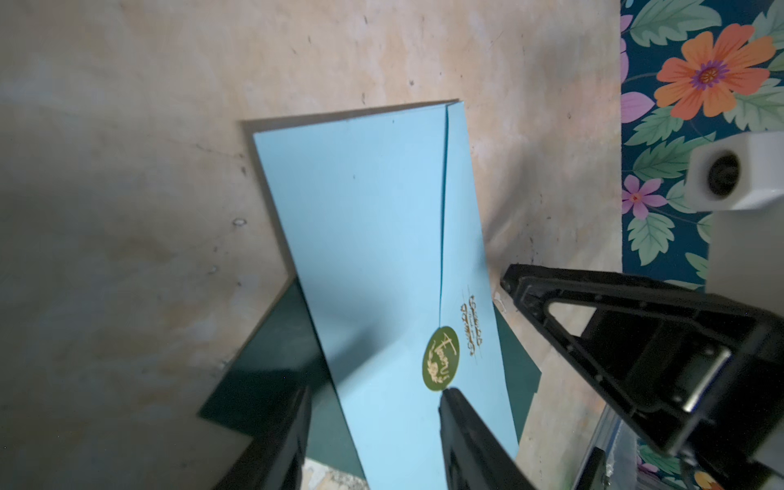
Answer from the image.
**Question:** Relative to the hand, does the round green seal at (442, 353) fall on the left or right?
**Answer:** Right.

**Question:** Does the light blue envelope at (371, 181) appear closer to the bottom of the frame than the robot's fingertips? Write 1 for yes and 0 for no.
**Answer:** 0.

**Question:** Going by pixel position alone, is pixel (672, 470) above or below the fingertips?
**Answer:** Below.

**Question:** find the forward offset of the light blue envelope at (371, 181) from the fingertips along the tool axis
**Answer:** Roughly 4.4cm.

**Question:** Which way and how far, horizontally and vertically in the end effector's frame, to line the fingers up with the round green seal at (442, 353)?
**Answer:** Right: 3.2cm, down: 2.1cm.

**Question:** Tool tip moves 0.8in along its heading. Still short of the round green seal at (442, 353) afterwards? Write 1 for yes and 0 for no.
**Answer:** 1

